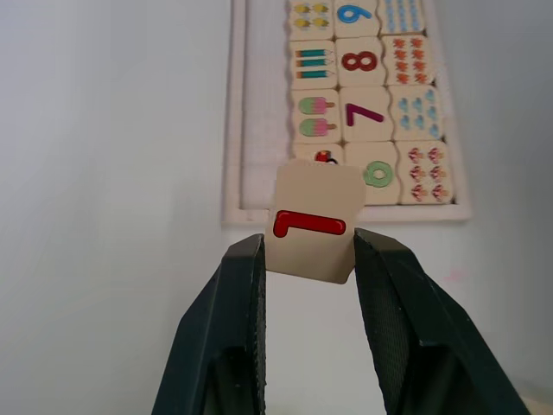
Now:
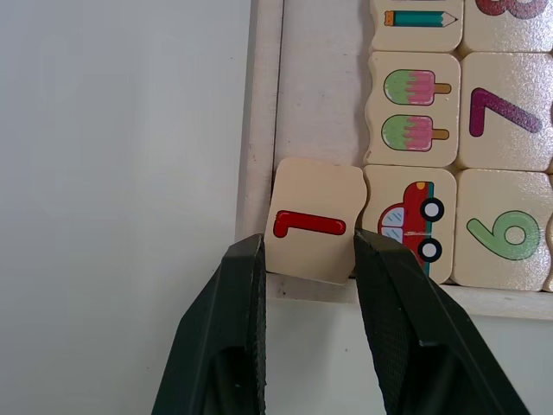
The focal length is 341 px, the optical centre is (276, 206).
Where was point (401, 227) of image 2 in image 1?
hidden
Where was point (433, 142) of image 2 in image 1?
[327, 130]
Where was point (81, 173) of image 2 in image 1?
[129, 165]
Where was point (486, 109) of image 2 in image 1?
[354, 113]
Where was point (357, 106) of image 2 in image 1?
[286, 117]
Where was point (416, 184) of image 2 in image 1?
[321, 152]
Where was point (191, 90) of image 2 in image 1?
[195, 117]
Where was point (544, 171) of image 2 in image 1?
[390, 140]
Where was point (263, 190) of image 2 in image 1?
[236, 164]
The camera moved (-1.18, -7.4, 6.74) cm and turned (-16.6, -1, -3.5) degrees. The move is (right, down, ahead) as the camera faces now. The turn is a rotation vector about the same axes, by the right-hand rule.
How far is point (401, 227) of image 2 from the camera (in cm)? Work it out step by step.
Match in image 1: hidden, so can't triangulate
Estimated depth ≈ 10.4 cm
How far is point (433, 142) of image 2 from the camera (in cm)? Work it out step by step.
Match in image 1: (327, 130)
Lens distortion: small
With the camera's turn undone = (327, 130) rotated by (16.6, 1, 3.5) degrees = (348, 19)
Shift in y = 19 − 142 = -123 px
Pixels from centre = 19 − 206 = -187 px
Depth = (focal length × move down − pixels from centre × move ahead) / shift = (341 × (-7.4) − (-187) × 6.74) / (-123) = (-2523.4 − (-1260.38)) / (-123) = -1263.02 / (-123) = 10.3 cm
